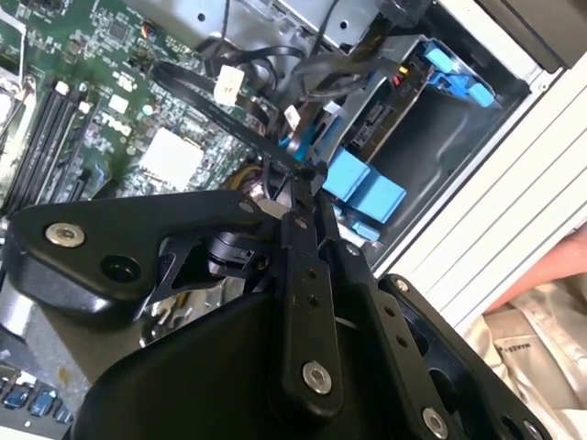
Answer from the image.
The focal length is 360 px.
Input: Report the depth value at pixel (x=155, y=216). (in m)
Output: Roughly 0.087 m.
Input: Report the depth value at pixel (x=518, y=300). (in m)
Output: Roughly 0.646 m.
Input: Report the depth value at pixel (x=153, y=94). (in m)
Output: Roughly 0.313 m.
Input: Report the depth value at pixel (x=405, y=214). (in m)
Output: Roughly 0.245 m.
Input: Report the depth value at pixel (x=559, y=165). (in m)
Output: Roughly 0.403 m.
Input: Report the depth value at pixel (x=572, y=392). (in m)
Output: Roughly 0.520 m.
